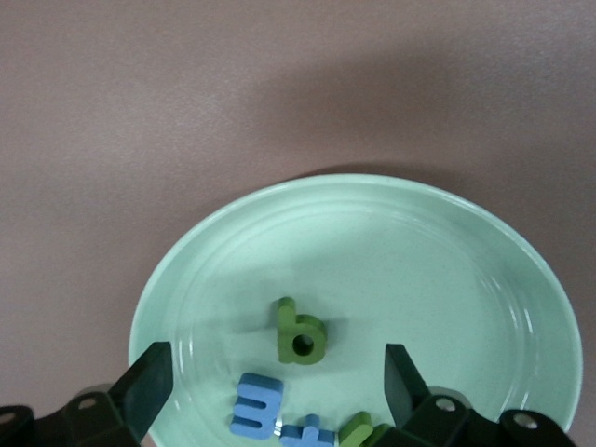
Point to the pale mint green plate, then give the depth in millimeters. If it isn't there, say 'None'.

x=446, y=271, 165 mm

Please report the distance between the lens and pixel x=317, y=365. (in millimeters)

188 mm

